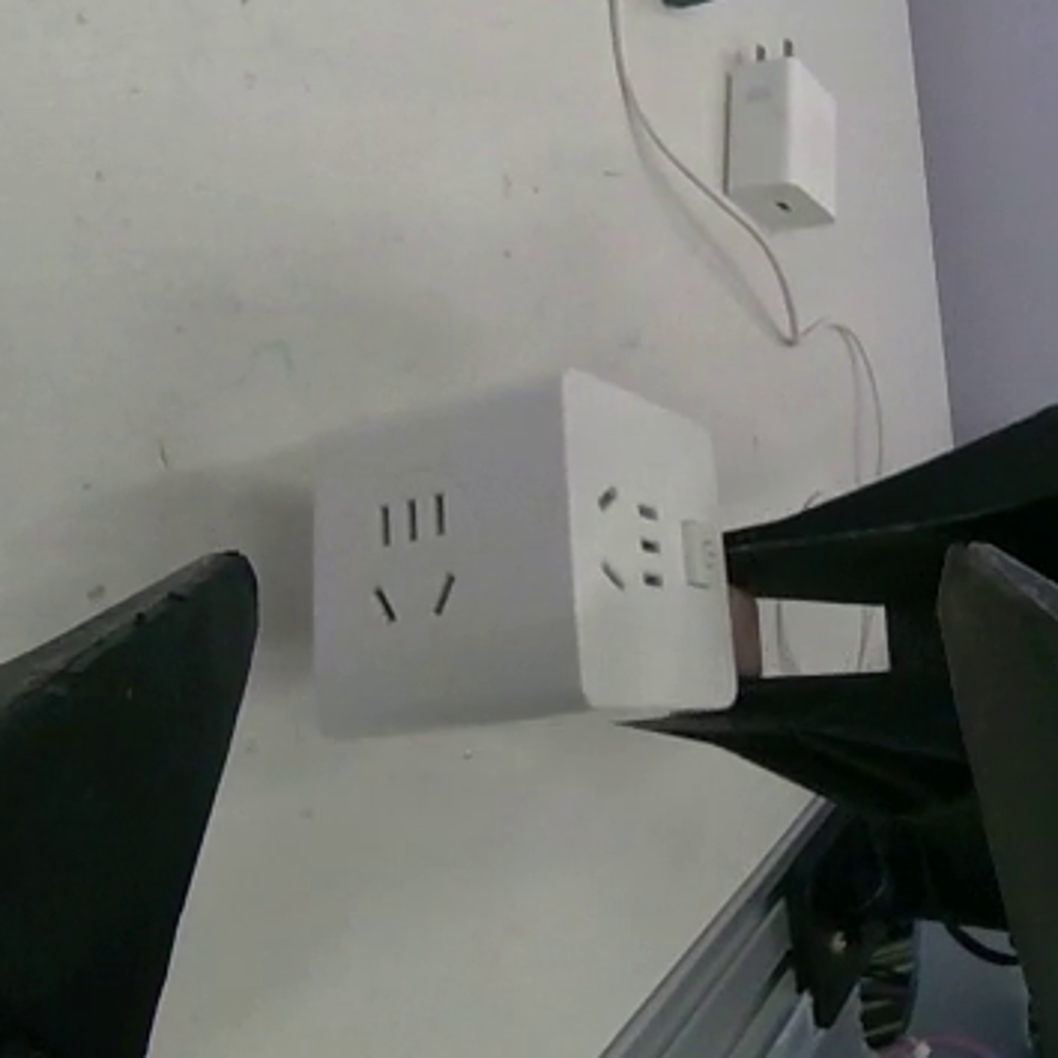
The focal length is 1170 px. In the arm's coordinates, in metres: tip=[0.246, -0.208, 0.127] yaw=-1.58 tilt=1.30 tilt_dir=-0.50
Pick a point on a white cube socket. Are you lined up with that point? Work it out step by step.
White cube socket: pixel (781, 118)
Where the gripper would land if lowered straight down: (33, 565)
Error right in the image ≈ 0.285 m
Error up in the image ≈ 0.182 m
Image right, in the arm's axes = (cos(yaw), sin(yaw)) = (cos(-1.58), sin(-1.58)) = (-0.009, -1.000)
Image up, in the arm's axes = (-sin(yaw), cos(yaw)) = (1.000, -0.009)
Move = error right × image right + error up × image up = 0.285 × (-0.009, -1.000) + 0.182 × (1.000, -0.009) = (0.179, -0.287) m
New position = tip + move = (0.246, -0.208) + (0.179, -0.287) = (0.425, -0.495) m
Distance to move = √(0.179² + (-0.287)²) = 0.338 m
Lined up (within 0.02 m)? 0.338 ≥ 0.02, so no
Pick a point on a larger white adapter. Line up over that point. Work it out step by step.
Larger white adapter: pixel (515, 542)
Where the gripper would land if lowered straight down: (33, 565)
Error right in the image ≈ 0.032 m
Error up in the image ≈ 0.004 m
Image right, in the arm's axes = (cos(yaw), sin(yaw)) = (cos(-1.58), sin(-1.58)) = (-0.009, -1.000)
Image up, in the arm's axes = (-sin(yaw), cos(yaw)) = (1.000, -0.009)
Move = error right × image right + error up × image up = 0.032 × (-0.009, -1.000) + 0.004 × (1.000, -0.009) = (0.004, -0.032) m
New position = tip + move = (0.246, -0.208) + (0.004, -0.032) = (0.250, -0.240) m
Distance to move = √(0.004² + (-0.032)²) = 0.032 m
Lined up before the move (within 0.02 m)? 0.032 ≥ 0.02, so no
